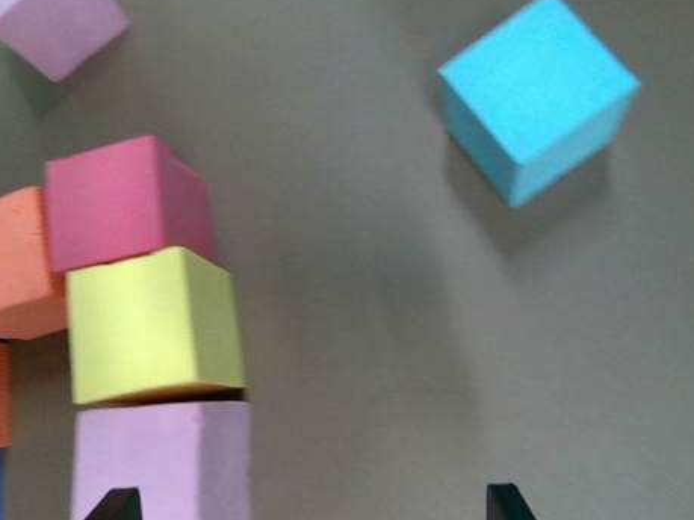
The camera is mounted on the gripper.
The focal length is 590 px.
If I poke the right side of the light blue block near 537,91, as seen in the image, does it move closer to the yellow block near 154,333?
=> Yes.
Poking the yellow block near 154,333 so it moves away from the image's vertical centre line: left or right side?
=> Right.
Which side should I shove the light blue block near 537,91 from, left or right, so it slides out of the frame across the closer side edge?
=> Left.
